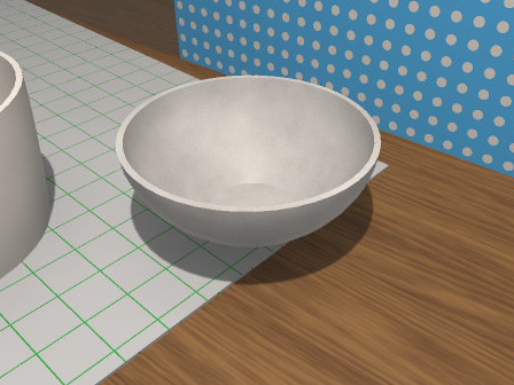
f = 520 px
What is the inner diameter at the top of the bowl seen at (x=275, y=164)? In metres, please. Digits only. 0.119
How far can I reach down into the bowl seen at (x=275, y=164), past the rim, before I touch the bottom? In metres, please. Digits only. 0.049
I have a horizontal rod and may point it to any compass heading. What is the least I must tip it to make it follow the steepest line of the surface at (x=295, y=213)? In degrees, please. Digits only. 84
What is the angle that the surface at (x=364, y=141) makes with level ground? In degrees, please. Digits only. 75
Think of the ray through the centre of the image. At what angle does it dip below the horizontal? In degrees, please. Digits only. 37
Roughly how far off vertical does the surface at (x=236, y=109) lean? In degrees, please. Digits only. 27
